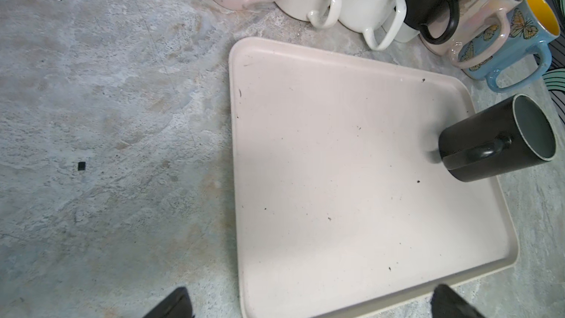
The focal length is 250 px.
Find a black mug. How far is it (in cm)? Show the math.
Position in the image: (504, 139)
Edges: (445, 166), (548, 120)
Size in the image = sqrt((548 - 445)**2 + (166 - 120)**2) = 113 px
Real size ~ 13.2 cm
Depth = focal length * real size / size in the image = 250 * 13.2 / 113 = 29.2 cm
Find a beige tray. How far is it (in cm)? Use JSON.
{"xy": [361, 225], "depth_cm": 26.3}
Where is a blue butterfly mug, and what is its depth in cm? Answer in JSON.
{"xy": [533, 20], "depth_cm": 34.8}
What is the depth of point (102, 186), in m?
0.186
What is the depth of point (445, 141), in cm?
34.5
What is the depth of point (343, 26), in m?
0.351
